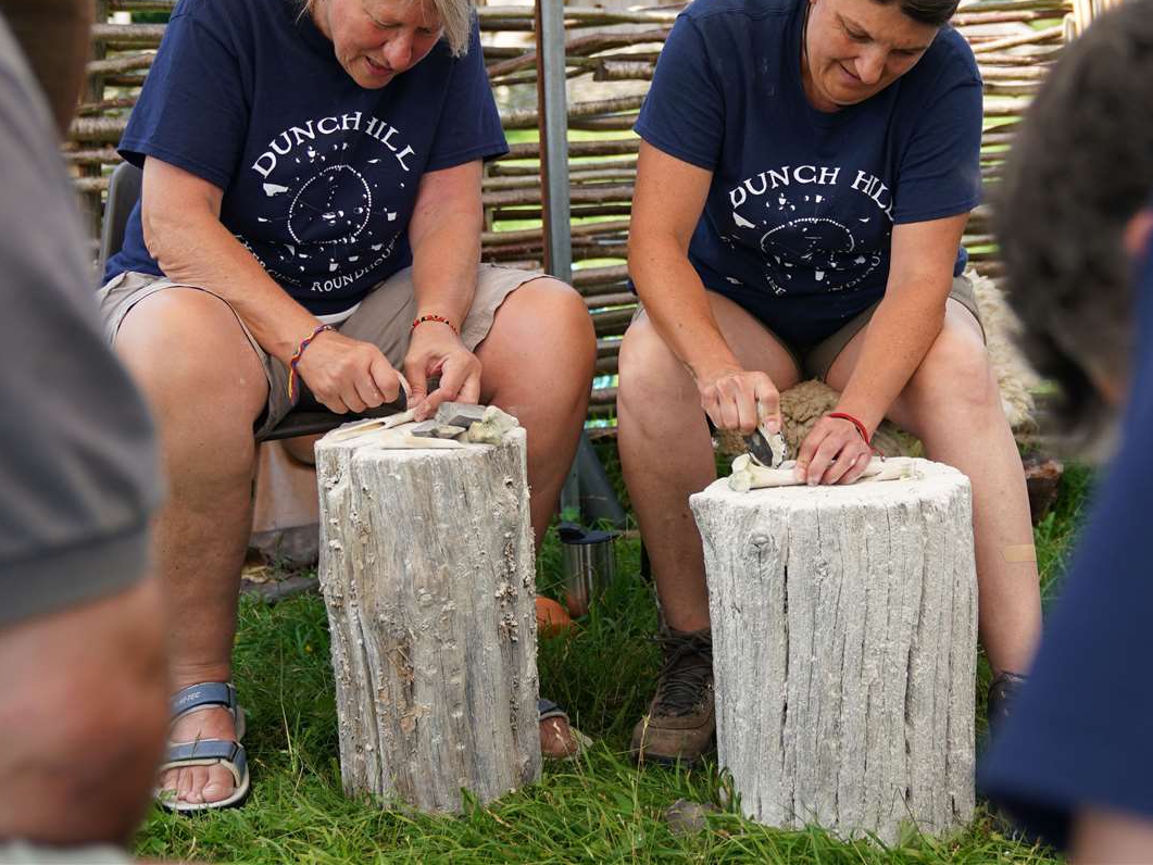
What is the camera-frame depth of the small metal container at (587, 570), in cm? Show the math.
Edges: (587, 527), (582, 615)
Real span across the line of sight ≈ 20.4 cm
Span in pixels = √((587 − 582)² + (615 − 527)²) = 88 px
Focal length ≈ 1620 px
Depth = focal length × real span ÷ span in pixels = 1620 × 20.4 ÷ 88 = 375.5 cm
